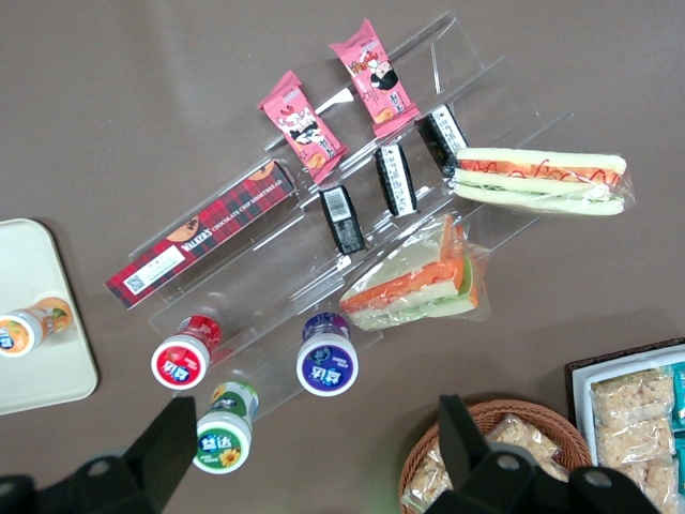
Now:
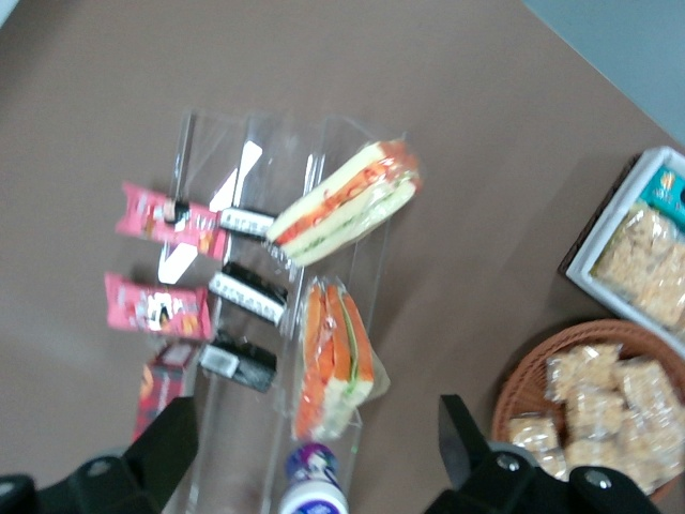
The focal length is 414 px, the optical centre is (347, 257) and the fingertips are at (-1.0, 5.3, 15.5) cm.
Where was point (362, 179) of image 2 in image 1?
[589, 174]
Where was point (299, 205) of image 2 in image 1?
[510, 151]
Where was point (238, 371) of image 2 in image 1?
[341, 222]
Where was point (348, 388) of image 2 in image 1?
[451, 298]
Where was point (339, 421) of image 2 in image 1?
[395, 318]
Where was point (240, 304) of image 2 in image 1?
[388, 179]
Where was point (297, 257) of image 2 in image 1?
[463, 185]
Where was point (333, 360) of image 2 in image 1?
[453, 271]
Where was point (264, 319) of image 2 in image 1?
[391, 205]
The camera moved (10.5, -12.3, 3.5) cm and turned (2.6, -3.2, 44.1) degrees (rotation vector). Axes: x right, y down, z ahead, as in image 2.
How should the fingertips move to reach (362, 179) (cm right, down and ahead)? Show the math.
Same point in image 1: (589, 174)
Lens distortion: small
Without the rotation = (589, 174) rotated by (-2.6, 3.2, -44.1) degrees = (492, 35)
Parallax in y = 35 - 179 = -144 px
Pixels from centre = 35 - 257 = -222 px
Depth = (focal length * move down - pixels from centre * move ahead) / parallax = (414 * (-12.3) - (-222) * 3.5) / (-144) = (-5092.2 - (-777)) / (-144) = -4315.2 / (-144) = 30.0 cm
Right of the camera = (x - centre x) * depth / focal length = (362 - 347) * 30.0 / 414 = 1.1 cm
Down from the camera = (y - centre y) * depth / focal length = (179 - 257) * 30.0 / 414 = -5.7 cm
From the fingertips = (right, down, depth) - fingertips = (1.1, -5.7, 30.0) - (-1.0, 5.3, 15.5) = (2.1, -11.0, 14.5) cm
Between the fingers? no
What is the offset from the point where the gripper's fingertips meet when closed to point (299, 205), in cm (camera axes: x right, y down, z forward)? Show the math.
Same point in image 1: (510, 151)
Lens distortion: small
Without the rotation = (510, 151) rotated by (-2.6, 3.2, -44.1) degrees = (418, 76)
Parallax in y = 76 - 205 = -129 px
Pixels from centre = 76 - 257 = -181 px
Depth = (focal length * move down - pixels from centre * move ahead) / parallax = (414 * (-12.3) - (-181) * 3.5) / (-129) = (-5092.2 - (-633.5)) / (-129) = -4458.7 / (-129) = 34.6 cm
Right of the camera = (x - centre x) * depth / focal length = (299 - 347) * 34.6 / 414 = -4.0 cm
Down from the camera = (y - centre y) * depth / focal length = (205 - 257) * 34.6 / 414 = -4.3 cm
From the fingertips = (right, down, depth) - fingertips = (-4.0, -4.3, 34.6) - (-1.0, 5.3, 15.5) = (-3.0, -9.6, 19.1) cm
Between the fingers? no
